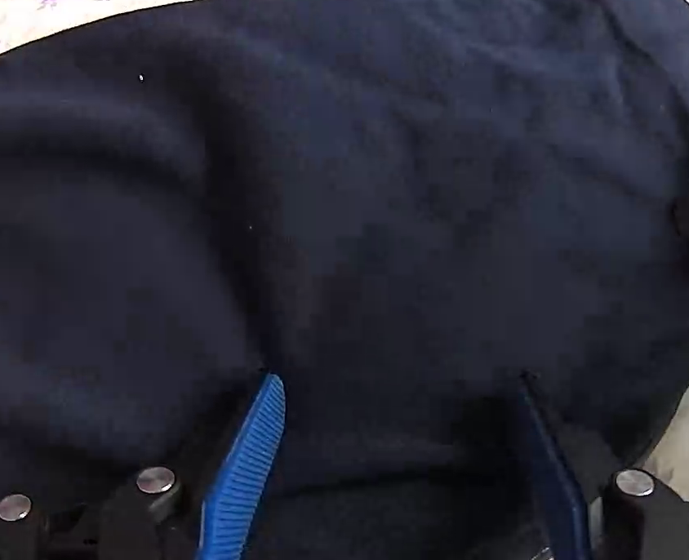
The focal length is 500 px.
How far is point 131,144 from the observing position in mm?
121

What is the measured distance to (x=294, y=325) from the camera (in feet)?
0.380

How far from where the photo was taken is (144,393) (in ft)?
0.348

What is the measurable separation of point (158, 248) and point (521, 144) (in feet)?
0.344

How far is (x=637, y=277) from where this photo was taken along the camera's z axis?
0.130 metres

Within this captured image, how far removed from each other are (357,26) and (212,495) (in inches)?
5.18

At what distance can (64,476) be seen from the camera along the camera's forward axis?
9.9cm

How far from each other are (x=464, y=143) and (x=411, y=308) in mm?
52

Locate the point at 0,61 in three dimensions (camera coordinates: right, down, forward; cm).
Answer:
(-10.9, -6.5, 11.8)

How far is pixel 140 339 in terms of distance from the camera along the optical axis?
0.110m

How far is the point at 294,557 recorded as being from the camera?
0.097 m

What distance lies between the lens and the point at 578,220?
13.4 centimetres

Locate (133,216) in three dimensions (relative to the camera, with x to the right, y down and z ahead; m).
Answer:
(-0.054, -0.015, 0.119)

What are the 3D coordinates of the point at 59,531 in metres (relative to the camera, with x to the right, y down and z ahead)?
(-0.050, 0.043, 0.069)

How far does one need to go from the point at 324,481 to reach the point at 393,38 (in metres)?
0.125

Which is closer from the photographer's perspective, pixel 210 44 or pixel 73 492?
pixel 73 492

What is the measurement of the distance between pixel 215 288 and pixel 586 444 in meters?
0.088

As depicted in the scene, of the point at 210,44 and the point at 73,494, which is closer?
the point at 73,494

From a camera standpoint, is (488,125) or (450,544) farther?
(488,125)

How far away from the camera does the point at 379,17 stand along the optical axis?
14.2cm

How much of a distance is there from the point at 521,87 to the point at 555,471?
11.8 cm
